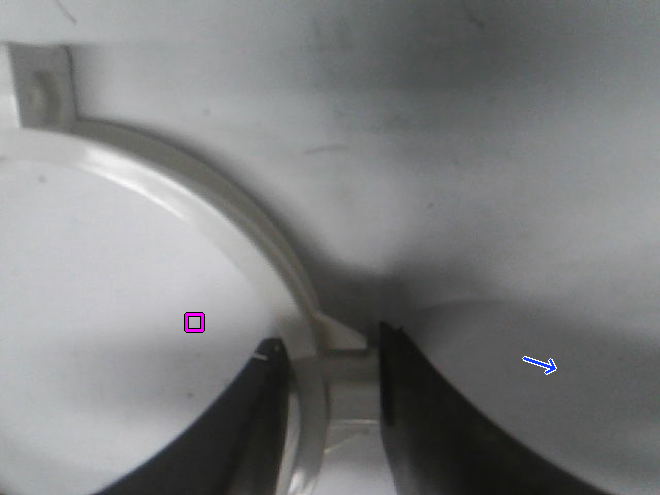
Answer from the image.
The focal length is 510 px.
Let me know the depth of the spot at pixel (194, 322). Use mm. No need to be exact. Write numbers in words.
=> One hundred twenty-nine millimetres
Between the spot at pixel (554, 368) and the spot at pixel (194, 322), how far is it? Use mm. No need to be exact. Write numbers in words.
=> Ninety-two millimetres
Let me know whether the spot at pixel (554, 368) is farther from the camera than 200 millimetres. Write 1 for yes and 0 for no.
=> 0
